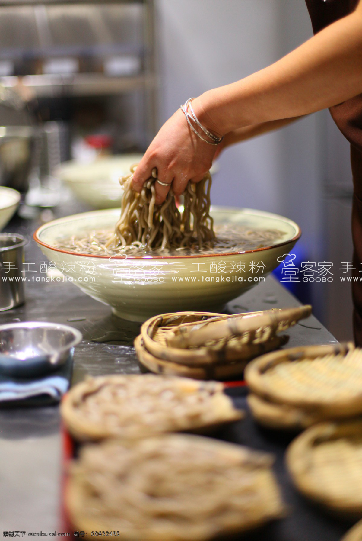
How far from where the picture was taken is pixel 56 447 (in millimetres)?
571

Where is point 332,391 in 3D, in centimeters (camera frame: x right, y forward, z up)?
(17, 54, -14)

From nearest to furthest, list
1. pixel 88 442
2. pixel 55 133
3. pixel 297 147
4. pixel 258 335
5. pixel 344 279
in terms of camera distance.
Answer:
1. pixel 88 442
2. pixel 258 335
3. pixel 55 133
4. pixel 344 279
5. pixel 297 147

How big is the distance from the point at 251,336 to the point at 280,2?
407 cm

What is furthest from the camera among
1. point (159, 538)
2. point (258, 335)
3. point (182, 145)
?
point (182, 145)

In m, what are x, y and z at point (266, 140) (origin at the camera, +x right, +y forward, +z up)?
(0.74, 4.14, 1.12)

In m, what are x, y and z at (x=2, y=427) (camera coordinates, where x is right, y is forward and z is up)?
(-0.23, 0.61, -0.20)

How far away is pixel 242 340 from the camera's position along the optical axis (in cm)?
67

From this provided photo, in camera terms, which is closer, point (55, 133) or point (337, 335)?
point (55, 133)

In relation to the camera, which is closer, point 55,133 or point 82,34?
point 55,133

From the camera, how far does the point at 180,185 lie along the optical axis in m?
0.99

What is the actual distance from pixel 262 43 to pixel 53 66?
1.79m

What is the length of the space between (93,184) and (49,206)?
0.38 metres

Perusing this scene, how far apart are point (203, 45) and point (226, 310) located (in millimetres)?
3555

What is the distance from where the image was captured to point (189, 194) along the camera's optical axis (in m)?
1.06

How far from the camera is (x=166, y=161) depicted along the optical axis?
929mm

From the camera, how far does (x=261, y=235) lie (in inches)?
44.0

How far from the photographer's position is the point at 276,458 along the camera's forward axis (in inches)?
19.2

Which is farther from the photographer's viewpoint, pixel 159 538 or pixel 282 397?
pixel 282 397

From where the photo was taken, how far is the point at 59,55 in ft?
13.7

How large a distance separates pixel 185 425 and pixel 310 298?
338 cm

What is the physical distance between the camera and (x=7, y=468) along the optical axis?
54 cm

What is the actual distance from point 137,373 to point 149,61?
3730mm
